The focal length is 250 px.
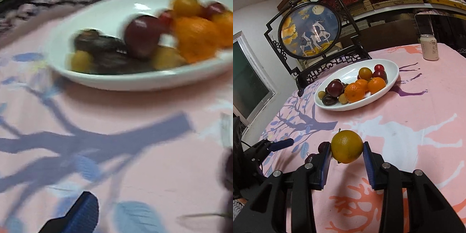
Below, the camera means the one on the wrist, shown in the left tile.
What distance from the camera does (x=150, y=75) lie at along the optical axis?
7.37 inches

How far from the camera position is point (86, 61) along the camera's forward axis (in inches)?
9.36

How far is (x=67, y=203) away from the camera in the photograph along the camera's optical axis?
166mm

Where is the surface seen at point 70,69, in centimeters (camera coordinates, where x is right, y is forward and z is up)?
(-4.6, 24.2, 4.5)

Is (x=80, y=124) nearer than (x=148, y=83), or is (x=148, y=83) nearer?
(x=148, y=83)

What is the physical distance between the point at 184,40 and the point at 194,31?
0.012 m

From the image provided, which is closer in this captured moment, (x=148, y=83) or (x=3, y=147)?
(x=148, y=83)

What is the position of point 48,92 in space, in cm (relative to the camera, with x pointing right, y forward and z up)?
(-7.5, 26.8, 2.5)

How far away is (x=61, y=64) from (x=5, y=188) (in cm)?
13.6

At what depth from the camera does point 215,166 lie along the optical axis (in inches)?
6.21

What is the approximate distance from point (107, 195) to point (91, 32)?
0.207 m

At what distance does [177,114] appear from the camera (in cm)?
20.1

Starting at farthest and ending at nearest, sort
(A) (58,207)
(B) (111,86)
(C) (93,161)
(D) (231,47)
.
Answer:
1. (D) (231,47)
2. (B) (111,86)
3. (C) (93,161)
4. (A) (58,207)

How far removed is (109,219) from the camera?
0.150 m

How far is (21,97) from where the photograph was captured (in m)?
0.282

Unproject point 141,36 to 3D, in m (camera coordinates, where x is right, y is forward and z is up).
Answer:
(0.020, 0.212, 0.069)

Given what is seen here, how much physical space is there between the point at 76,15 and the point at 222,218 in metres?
0.319

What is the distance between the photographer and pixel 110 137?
0.661 ft

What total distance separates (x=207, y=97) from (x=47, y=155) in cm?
14.4

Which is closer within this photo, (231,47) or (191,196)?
(191,196)

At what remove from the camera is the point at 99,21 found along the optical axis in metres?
0.353

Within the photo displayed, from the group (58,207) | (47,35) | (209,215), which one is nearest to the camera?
(209,215)

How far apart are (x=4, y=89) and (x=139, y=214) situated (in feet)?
0.818
